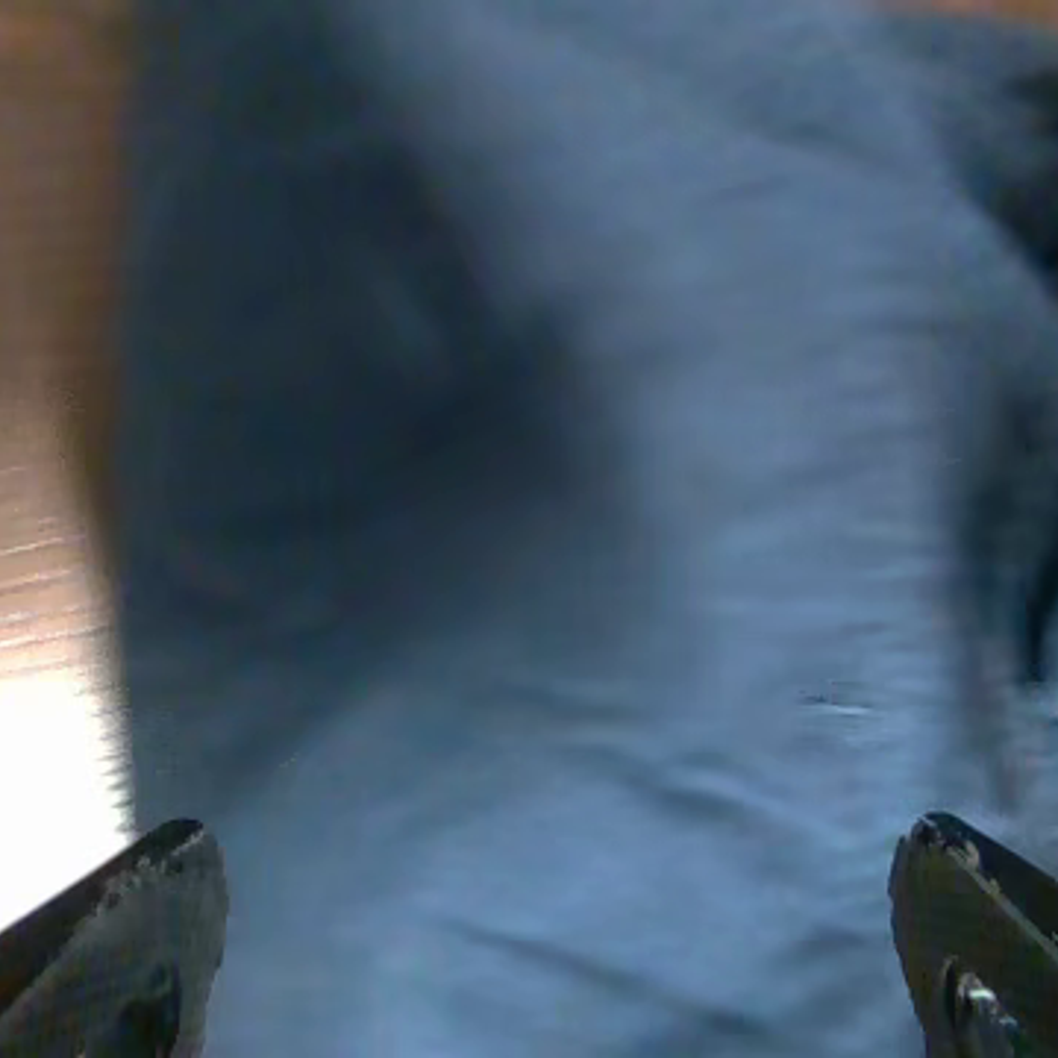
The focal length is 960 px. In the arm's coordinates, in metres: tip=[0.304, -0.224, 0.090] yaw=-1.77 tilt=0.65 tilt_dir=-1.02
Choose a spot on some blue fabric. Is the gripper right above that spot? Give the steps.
Blue fabric: pixel (615, 504)
Where the gripper would land: (302, 692)
Gap right in the picture: about 0.069 m
Gap up in the picture: about 0.037 m
Picture right, in the arm's axes = (cos(yaw), sin(yaw)) = (cos(-1.77), sin(-1.77)) = (-0.198, -0.980)
Picture up, in the arm's axes = (-sin(yaw), cos(yaw)) = (0.980, -0.198)
Move = gap right * picture right + gap up * picture up = 0.069 * (-0.198, -0.980) + 0.037 * (0.980, -0.198) = (0.023, -0.075) m
New position = tip + move = (0.304, -0.224) + (0.023, -0.075) = (0.327, -0.299) m
Distance to move = sqrt(0.023^2 + (-0.075)^2) = 0.078 m
Lined up (within 0.02 m)? 0.078 >= 0.02, so no
